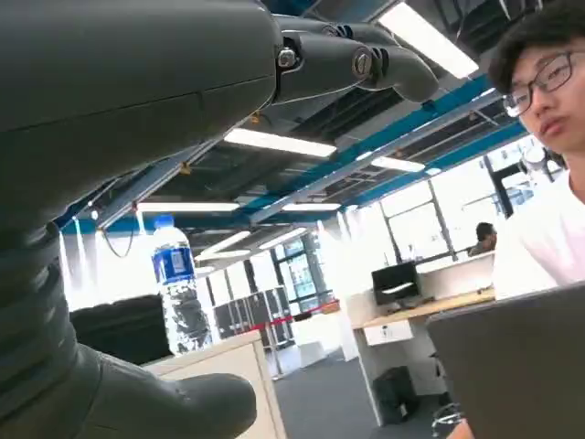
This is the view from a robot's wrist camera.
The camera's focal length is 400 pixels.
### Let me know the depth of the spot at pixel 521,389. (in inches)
6.3 inches

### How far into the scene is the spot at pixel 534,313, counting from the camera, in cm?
14.6 centimeters

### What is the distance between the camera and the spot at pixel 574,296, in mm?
134 millimeters

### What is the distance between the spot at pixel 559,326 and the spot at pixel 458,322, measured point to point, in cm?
4.2 centimeters

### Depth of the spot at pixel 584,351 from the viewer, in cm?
13.7 centimeters

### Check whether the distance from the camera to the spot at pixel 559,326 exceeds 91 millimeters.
Yes

